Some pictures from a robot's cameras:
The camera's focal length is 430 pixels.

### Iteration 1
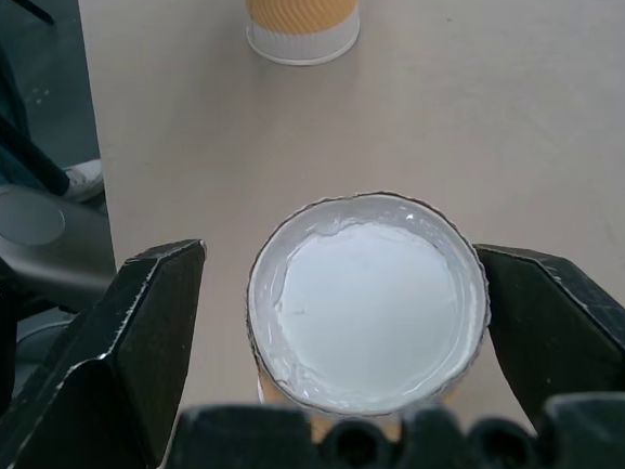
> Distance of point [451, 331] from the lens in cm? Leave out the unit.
8.4
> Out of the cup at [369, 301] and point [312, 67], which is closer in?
cup at [369, 301]
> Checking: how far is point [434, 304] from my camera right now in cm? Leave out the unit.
8.7

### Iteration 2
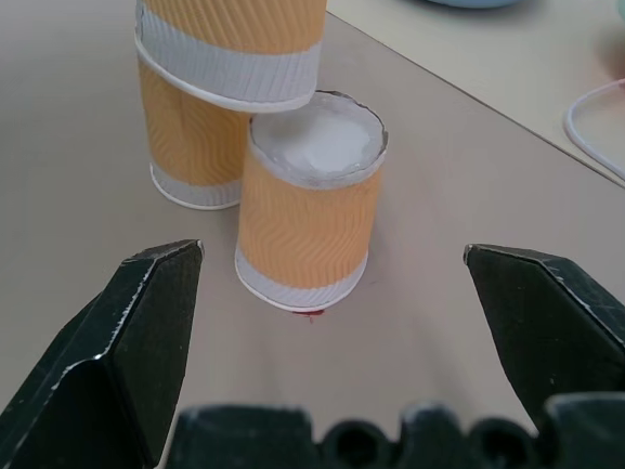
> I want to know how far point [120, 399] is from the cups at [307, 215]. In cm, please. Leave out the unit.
12.0
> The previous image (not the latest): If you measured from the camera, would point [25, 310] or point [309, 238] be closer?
point [309, 238]
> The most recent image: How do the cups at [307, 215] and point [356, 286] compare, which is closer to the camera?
cups at [307, 215]
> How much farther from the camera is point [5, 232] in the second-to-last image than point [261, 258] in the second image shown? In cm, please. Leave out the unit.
13.1
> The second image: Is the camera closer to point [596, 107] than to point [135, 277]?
No.
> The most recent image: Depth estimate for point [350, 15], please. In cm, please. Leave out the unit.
40.5
